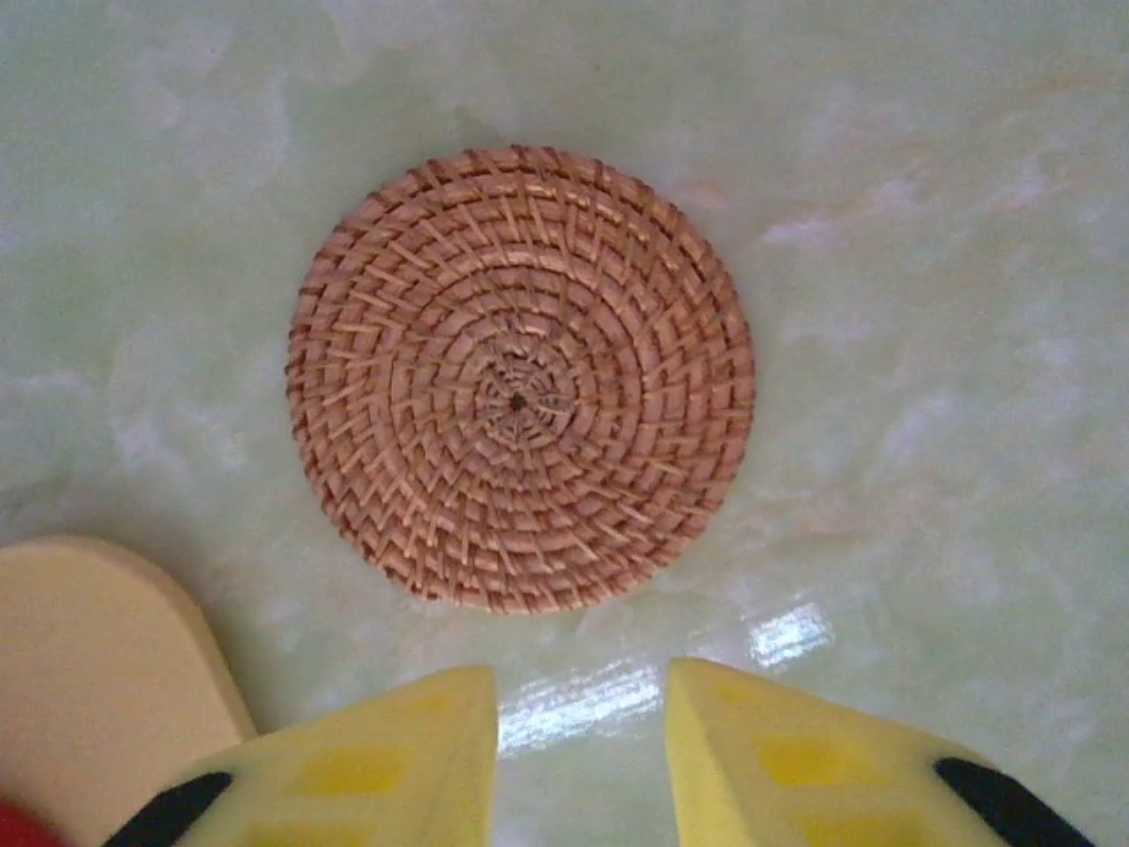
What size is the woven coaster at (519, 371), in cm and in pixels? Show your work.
Physical size ≈ 10.6 cm
Opposite edges: (288, 380), (752, 380)
Apparent size = 752 − 288 = 464 px
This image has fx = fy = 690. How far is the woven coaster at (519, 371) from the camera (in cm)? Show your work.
Depth = focal length × physical size ÷ apparent size = 690 × 10.6 ÷ 464 = 15.8 cm
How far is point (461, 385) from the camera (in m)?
0.157
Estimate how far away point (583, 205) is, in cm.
15.1
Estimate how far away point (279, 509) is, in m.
0.167
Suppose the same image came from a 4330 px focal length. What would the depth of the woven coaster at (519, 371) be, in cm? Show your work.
Depth = focal length × physical size ÷ apparent size = 4330 × 10.6 ÷ 464 = 98.9 cm
